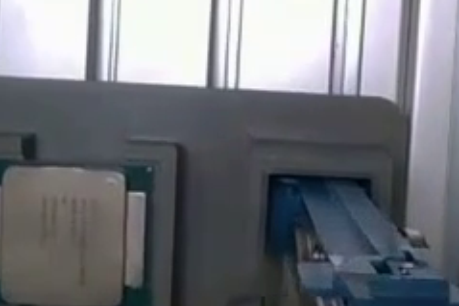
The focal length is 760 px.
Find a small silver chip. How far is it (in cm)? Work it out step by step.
Location: (62, 214)
Endpoints: (1, 235), (123, 238)
Size in pixels = √((123 − 1)² + (238 − 235)²) = 122 px
True size ≈ 3.8 cm
Depth = focal length × true size / size in pixels = 760 × 3.8 / 122 = 23.7 cm
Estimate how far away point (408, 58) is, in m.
0.251
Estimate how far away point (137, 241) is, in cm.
22.9
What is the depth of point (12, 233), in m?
0.229
